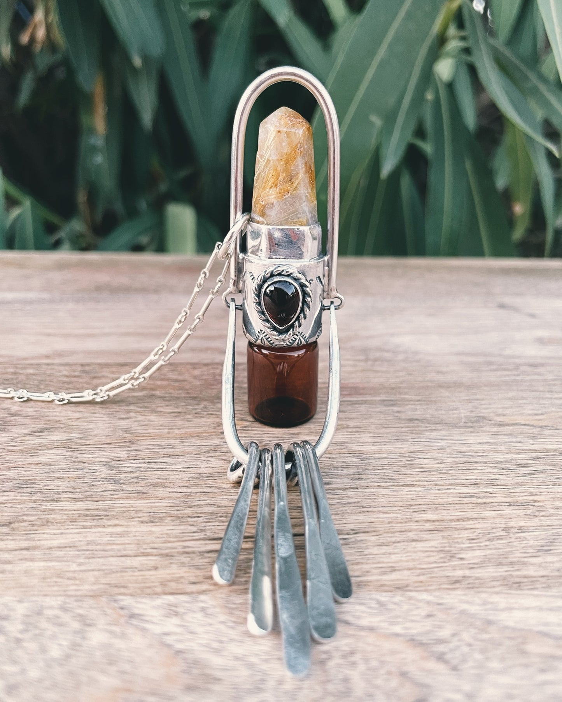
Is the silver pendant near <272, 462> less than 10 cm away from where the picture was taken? No.
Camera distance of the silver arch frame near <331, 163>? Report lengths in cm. 20.3 cm.
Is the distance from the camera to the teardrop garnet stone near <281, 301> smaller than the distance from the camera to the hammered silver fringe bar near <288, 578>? No.
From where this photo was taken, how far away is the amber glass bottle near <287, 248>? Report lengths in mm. 194 mm.
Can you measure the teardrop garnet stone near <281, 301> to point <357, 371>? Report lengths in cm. 6.0 cm.
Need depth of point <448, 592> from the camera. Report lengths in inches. 6.4 in.
